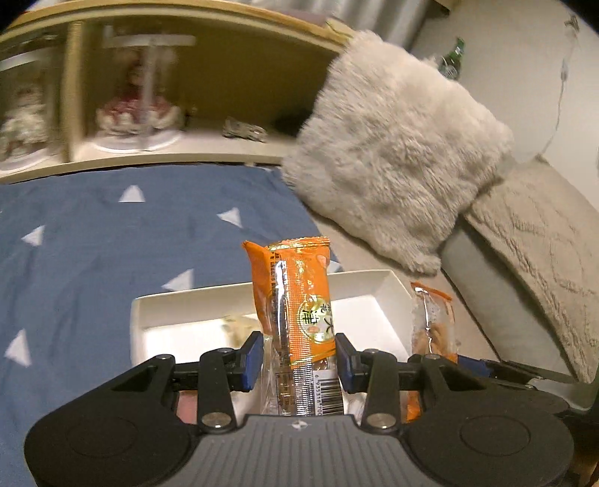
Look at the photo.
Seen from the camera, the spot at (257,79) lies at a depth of 60.4 centimeters.
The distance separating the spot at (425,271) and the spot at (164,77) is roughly 60.3 centimeters.
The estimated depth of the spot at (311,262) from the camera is 14.9 centimeters.
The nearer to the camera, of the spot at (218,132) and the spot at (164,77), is the spot at (164,77).
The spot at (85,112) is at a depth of 33.9 centimeters.
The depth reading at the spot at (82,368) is 19.5 centimeters.
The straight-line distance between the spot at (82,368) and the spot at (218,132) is 53.8 centimeters.
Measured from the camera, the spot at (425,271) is 49.6 centimeters away.
